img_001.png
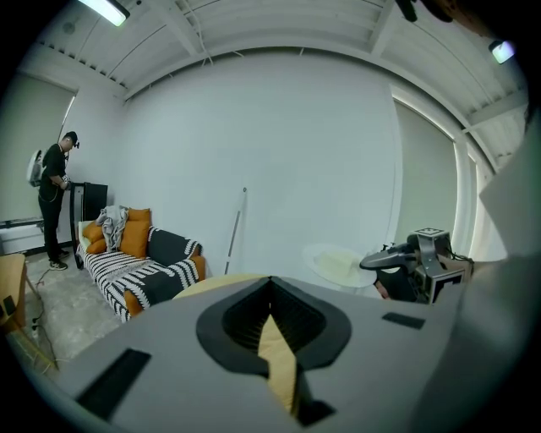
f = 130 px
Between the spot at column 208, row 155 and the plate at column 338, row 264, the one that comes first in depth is the plate at column 338, row 264.
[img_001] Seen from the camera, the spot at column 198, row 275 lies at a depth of 0.847 m.
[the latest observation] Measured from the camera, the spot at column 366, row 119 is 0.738 m away.
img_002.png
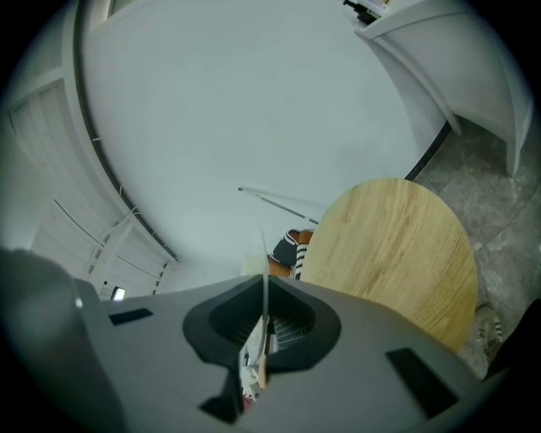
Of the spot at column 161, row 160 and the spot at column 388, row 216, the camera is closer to the spot at column 388, row 216.
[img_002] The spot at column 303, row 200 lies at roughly 0.876 m from the camera.
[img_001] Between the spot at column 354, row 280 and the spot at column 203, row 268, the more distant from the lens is the spot at column 203, row 268.
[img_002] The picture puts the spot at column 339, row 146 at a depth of 0.565 m.
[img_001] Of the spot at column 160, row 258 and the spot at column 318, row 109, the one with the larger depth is the spot at column 160, row 258.
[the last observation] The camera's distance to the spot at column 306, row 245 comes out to 1.030 m.
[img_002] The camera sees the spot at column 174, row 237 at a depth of 1.773 m.
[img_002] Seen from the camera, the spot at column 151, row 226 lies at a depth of 1.653 m.
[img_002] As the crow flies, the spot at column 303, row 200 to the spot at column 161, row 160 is 1.083 m.
